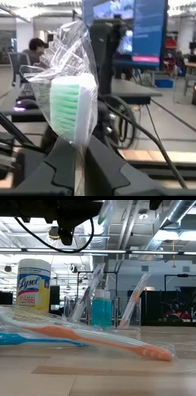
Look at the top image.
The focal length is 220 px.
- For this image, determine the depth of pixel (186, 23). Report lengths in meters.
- 5.594 meters.
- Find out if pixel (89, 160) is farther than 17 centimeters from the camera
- Nope.
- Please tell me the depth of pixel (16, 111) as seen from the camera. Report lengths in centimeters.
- 94.5 centimeters.
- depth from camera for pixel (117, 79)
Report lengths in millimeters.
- 1505 millimeters.
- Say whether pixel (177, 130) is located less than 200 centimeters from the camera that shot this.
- Nope.
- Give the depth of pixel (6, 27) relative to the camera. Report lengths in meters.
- 4.658 meters.
